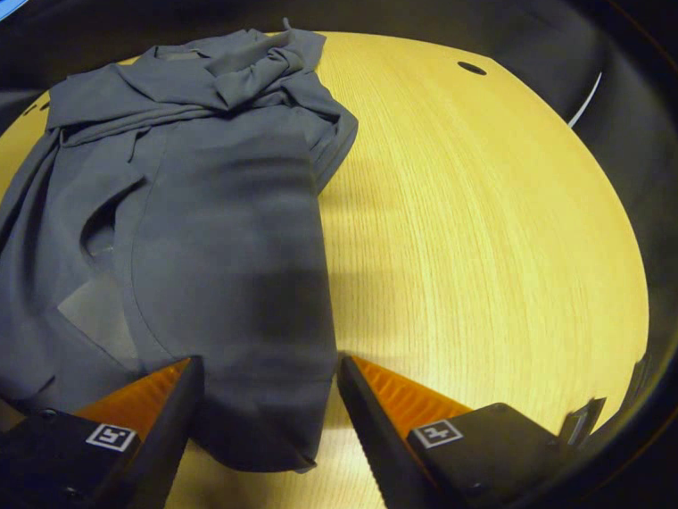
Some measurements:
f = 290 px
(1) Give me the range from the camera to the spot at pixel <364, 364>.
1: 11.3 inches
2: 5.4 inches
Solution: 2
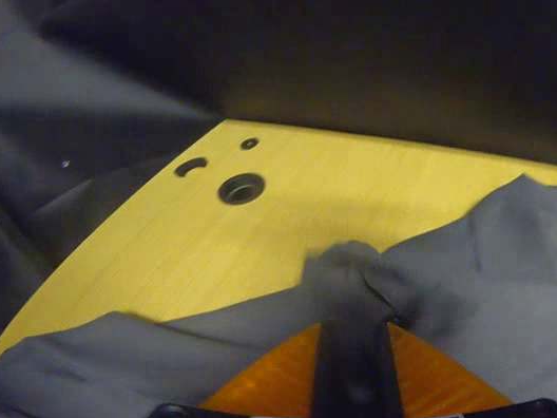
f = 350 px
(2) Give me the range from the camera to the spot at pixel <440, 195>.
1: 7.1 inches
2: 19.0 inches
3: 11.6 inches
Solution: 3
